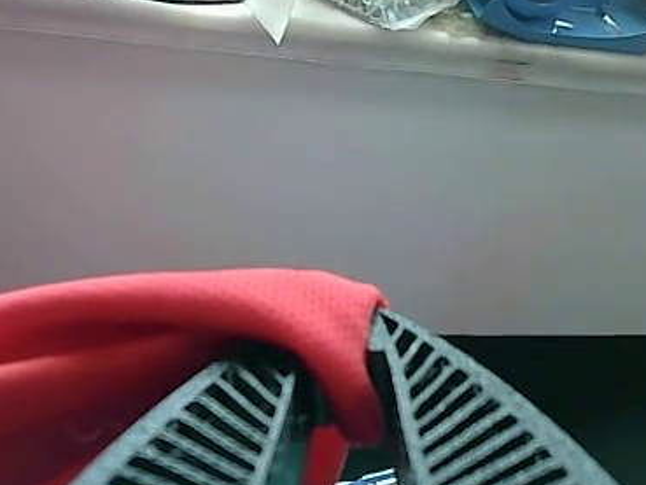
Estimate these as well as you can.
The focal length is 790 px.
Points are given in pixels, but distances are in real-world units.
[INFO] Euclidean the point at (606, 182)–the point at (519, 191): 6.1 centimeters
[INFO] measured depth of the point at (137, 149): 49.0 centimeters
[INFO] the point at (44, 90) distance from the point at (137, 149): 6.2 centimeters
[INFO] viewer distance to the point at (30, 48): 44.1 centimeters
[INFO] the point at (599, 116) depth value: 49.7 centimeters
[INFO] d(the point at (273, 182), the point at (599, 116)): 21.4 centimeters
